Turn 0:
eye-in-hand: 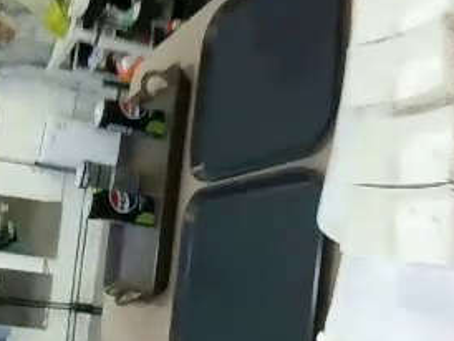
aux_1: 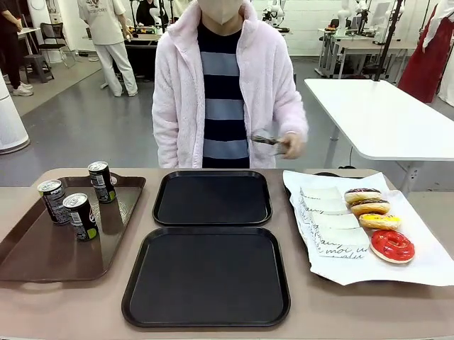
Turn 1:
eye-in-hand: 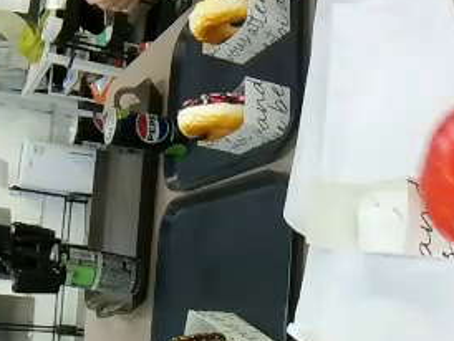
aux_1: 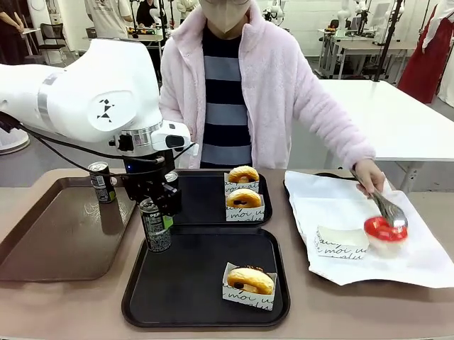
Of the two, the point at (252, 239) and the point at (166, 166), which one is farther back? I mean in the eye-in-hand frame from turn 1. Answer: The point at (166, 166)
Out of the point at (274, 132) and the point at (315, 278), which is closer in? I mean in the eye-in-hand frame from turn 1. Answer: The point at (315, 278)
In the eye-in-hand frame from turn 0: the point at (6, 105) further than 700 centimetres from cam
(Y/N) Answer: N
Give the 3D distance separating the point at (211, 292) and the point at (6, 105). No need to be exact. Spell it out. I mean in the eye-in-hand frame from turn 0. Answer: Two hundred seventy-four centimetres
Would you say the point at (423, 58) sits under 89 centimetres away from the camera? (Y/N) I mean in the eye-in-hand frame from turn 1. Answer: Y
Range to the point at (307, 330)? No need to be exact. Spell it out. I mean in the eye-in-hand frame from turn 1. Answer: Forty-seven centimetres
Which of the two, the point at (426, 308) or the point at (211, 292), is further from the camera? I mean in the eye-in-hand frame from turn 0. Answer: The point at (211, 292)
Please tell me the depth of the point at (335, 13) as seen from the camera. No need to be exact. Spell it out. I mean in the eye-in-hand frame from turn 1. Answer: Fifty-one centimetres
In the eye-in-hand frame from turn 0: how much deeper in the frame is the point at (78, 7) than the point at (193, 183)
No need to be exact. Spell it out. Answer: Forty-four centimetres
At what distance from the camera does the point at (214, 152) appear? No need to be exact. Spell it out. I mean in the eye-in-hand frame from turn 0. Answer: Seventy centimetres
